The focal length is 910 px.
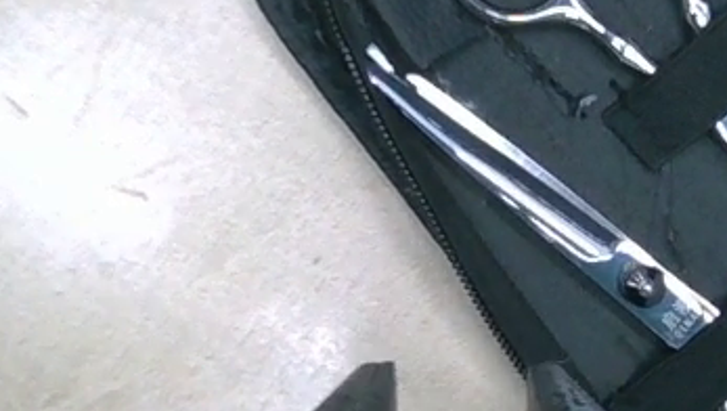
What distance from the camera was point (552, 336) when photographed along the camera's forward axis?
183 mm

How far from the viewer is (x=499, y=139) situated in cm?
18.0

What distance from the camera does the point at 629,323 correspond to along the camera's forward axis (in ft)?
0.600

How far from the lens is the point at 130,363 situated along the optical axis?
203 millimetres

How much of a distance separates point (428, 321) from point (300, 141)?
0.047 meters

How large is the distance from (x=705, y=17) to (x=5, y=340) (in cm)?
16.1

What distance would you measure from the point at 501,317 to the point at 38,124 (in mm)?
105

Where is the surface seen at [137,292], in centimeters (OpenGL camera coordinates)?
(-4.8, -1.9, -20.1)

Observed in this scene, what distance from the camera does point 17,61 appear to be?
198 mm

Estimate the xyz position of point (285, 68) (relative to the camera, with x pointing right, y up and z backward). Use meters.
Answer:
(-0.015, 0.028, -0.192)

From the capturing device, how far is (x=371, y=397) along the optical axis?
4.74 inches

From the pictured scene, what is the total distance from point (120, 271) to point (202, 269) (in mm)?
18

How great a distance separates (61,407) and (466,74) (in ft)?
0.373

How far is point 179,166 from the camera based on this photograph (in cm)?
19.7

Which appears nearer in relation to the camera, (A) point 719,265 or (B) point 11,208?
(A) point 719,265

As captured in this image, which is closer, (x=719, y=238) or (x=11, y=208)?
(x=719, y=238)

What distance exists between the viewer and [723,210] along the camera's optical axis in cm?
17.9

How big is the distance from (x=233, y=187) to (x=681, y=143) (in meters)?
0.093

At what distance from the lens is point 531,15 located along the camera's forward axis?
17.4cm

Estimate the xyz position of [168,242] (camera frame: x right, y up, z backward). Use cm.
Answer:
(-4.1, -0.8, -19.9)
